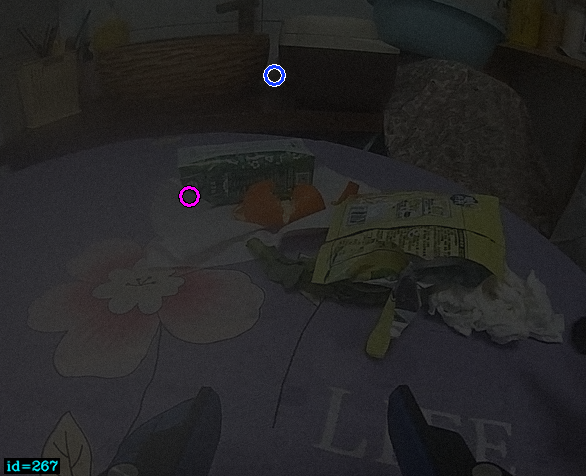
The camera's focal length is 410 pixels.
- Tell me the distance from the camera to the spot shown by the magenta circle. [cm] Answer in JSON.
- {"result_cm": 33}
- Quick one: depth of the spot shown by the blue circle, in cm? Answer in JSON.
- {"result_cm": 95}
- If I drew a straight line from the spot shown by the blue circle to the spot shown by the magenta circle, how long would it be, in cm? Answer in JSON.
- {"result_cm": 73}
